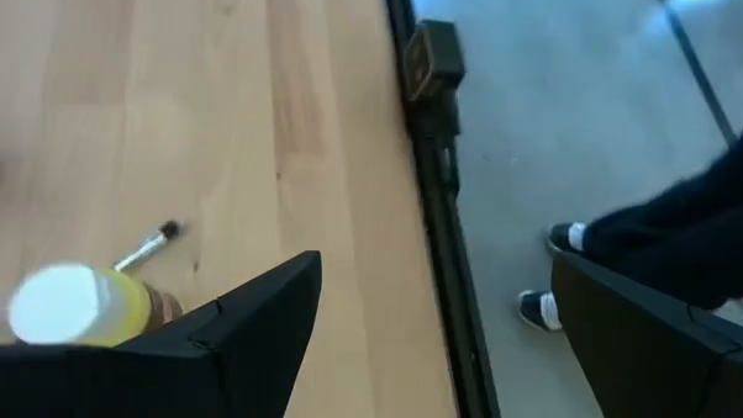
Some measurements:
Tell me which way, left or right, the TCP should go for the white cap.
Options: right | left
Answer: left
Give me the range from the camera to the white cap.
Options: 27.7cm | 13.3cm
Answer: 13.3cm
